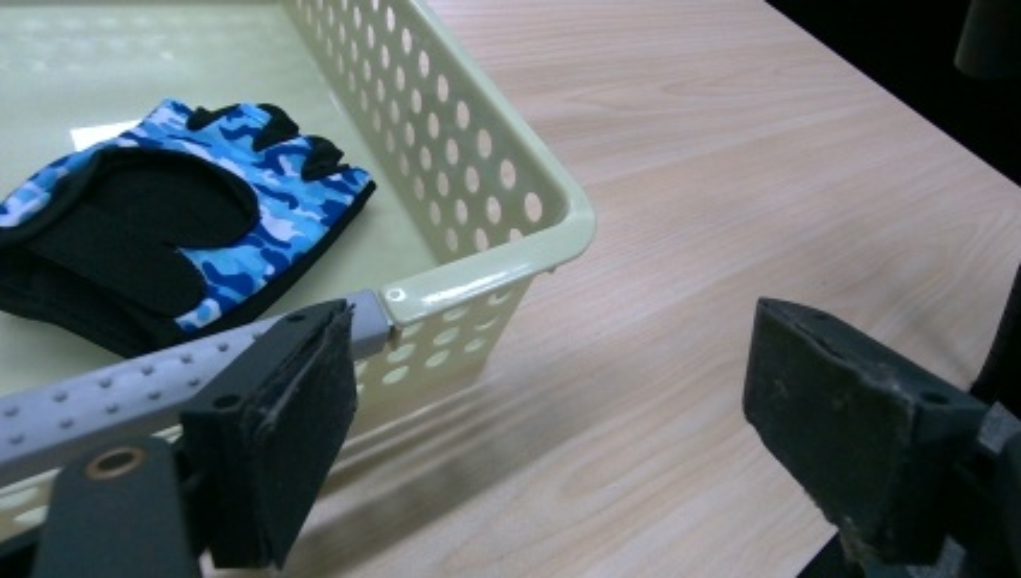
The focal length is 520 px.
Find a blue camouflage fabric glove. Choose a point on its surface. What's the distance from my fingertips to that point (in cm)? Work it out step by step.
Where the fingertips would meet: pixel (555, 323), depth ~ 11.4 cm
Blue camouflage fabric glove: pixel (167, 227), depth ~ 17.1 cm
Forward = object depth - fingertip depth = 17.1 - 11.4 = 5.7 cm
Right of the fingertips ~ -12.3 cm
Down from the fingertips ~ -2.8 cm
Distance = sqrt(forward**2 + right**2 + down**2) = sqrt(5.7**2 + (-12.3)**2 + (-2.8)**2) = 13.8 cm
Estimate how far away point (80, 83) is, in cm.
23.1
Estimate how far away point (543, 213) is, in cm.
15.3
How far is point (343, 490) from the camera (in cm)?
16.2
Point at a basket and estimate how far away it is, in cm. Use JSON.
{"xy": [477, 220], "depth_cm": 18.5}
